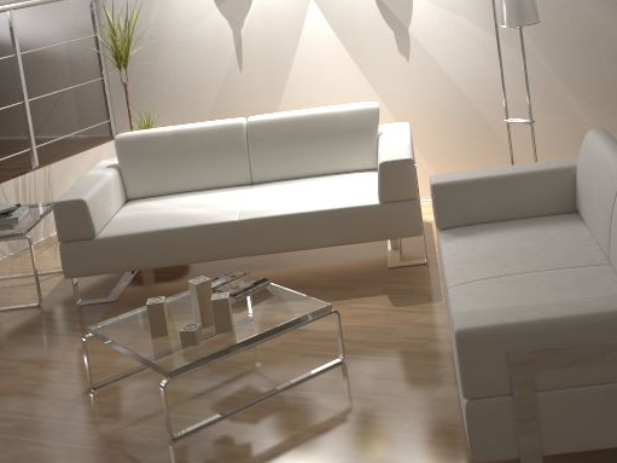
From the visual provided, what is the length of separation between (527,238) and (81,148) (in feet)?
12.6

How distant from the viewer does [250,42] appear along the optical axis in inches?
263

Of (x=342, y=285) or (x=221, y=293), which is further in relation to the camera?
(x=342, y=285)

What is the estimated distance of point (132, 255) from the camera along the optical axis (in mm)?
5314

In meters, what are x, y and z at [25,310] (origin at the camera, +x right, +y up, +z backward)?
(-1.43, -0.38, -5.63)

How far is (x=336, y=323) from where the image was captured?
14.4ft

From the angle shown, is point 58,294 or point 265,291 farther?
point 58,294

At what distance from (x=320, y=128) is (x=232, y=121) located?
489mm

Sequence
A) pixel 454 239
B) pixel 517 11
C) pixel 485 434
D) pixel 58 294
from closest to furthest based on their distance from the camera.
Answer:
pixel 485 434 → pixel 454 239 → pixel 517 11 → pixel 58 294

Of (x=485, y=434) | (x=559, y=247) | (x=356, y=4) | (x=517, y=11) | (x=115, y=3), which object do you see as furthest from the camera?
(x=115, y=3)

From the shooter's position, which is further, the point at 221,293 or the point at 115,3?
the point at 115,3

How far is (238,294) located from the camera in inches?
178

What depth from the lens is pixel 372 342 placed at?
15.0 ft

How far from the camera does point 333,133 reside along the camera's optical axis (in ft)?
18.8

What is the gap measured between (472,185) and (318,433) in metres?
1.29

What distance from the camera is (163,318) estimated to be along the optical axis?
4268 mm

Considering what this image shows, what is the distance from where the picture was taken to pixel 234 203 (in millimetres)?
5450

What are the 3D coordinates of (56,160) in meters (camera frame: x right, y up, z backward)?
(-1.62, 0.46, -6.94)

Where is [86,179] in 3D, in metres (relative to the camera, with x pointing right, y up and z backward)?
(-1.16, 0.28, -5.64)

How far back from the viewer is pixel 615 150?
13.2 feet

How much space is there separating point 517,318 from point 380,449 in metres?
0.87

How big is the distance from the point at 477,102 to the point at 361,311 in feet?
5.71

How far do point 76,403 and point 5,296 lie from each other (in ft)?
5.33
